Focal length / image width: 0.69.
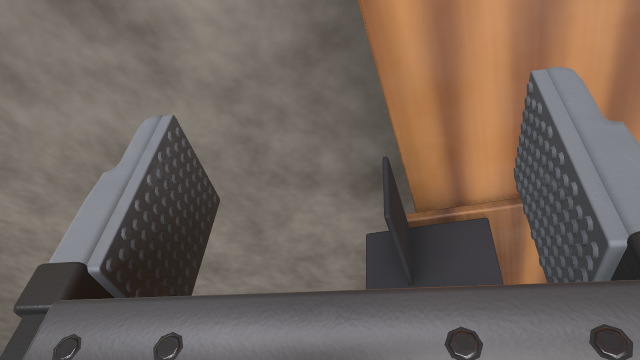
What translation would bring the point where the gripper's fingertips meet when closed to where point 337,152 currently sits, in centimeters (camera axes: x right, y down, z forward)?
(4.4, -7.3, 120.6)

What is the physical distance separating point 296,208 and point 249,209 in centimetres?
16.9

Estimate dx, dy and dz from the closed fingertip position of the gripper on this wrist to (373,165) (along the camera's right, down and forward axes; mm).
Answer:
(156, -34, 1235)

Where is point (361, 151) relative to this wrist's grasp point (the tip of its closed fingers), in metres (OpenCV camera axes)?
(0.116, -0.075, 1.195)

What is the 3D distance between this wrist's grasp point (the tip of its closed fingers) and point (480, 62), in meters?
0.14

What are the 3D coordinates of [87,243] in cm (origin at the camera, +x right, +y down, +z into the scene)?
(-5.0, 1.4, 9.5)

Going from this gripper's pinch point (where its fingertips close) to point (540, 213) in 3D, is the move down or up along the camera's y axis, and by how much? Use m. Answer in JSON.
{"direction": "down", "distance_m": 0.018}

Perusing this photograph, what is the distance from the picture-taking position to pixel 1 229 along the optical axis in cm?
178.0

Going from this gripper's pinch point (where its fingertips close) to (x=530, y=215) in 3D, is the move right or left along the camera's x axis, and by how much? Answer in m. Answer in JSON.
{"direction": "right", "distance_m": 0.047}

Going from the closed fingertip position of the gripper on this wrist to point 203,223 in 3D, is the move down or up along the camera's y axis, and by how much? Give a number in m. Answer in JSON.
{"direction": "down", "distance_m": 0.024}

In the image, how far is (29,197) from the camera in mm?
1612

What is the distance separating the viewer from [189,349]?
6.7cm

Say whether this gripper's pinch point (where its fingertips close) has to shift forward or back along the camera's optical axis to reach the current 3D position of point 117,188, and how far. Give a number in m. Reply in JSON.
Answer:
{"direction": "back", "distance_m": 0.024}

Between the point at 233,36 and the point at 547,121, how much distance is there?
106.9cm

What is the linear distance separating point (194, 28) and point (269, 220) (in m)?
0.75

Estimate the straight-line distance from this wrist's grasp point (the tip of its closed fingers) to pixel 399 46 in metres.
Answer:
0.12

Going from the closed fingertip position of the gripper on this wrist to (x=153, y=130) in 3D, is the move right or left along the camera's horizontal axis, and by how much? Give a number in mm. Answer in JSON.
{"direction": "left", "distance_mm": 54}

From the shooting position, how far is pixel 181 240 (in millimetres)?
125

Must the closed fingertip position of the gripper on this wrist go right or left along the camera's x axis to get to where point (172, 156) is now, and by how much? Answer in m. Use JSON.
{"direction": "left", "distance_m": 0.049}

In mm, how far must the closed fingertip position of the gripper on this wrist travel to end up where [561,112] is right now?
56
